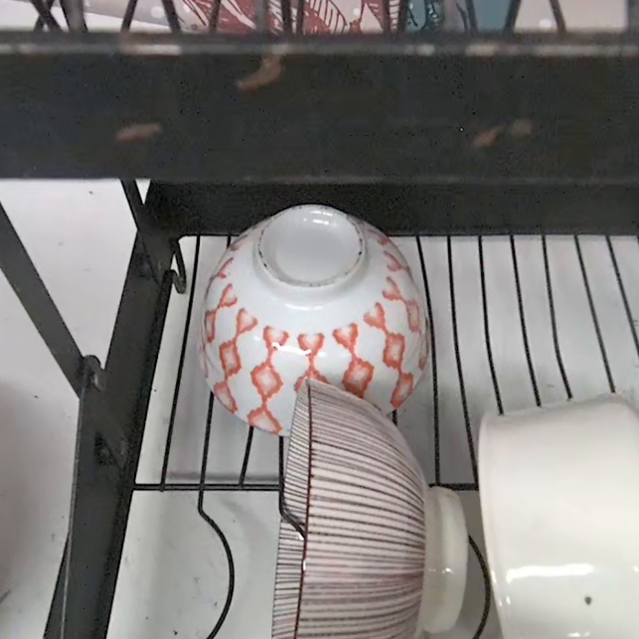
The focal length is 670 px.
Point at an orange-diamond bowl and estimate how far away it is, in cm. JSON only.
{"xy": [313, 315], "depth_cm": 28.5}
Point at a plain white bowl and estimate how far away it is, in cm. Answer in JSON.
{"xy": [586, 563], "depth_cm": 19.6}
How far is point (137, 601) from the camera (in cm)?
29.8
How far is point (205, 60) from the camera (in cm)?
8.0
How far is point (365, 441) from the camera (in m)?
0.210
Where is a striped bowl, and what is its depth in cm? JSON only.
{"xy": [353, 554], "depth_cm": 19.4}
